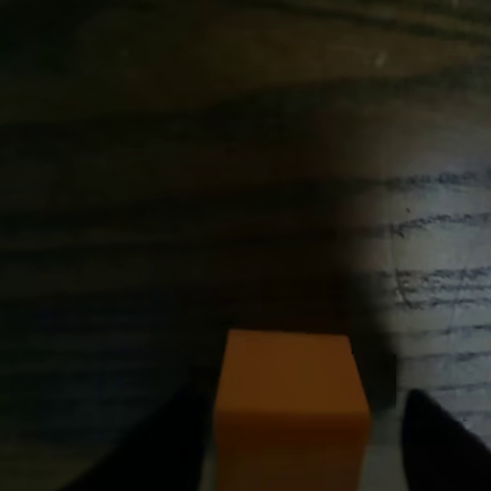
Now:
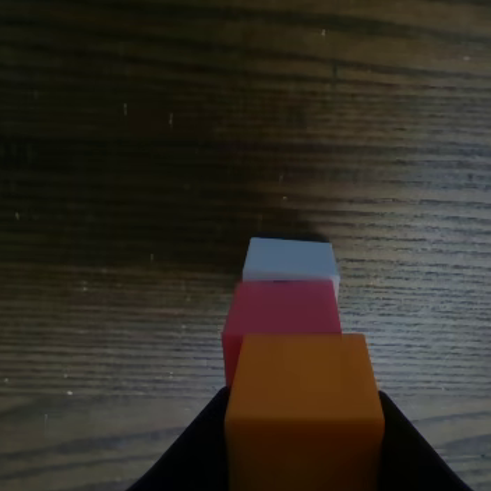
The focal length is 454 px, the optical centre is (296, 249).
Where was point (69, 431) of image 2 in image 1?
out of view
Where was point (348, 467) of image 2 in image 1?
moved
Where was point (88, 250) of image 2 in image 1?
out of view
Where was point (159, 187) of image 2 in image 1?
out of view
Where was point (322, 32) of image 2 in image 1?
out of view
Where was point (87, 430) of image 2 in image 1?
out of view
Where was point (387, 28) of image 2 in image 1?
out of view
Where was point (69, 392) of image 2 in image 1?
out of view
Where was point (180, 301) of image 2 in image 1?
out of view
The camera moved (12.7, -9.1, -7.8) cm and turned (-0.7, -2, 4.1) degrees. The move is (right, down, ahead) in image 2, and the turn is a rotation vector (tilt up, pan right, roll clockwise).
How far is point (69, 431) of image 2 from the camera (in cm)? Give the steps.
Same point in image 1: out of view, so can't triangulate
Depth by eye ≈ 16.3 cm
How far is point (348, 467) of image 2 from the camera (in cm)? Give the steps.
Same point in image 1: it moved, so can't triangulate
Depth by eye ≈ 7.7 cm
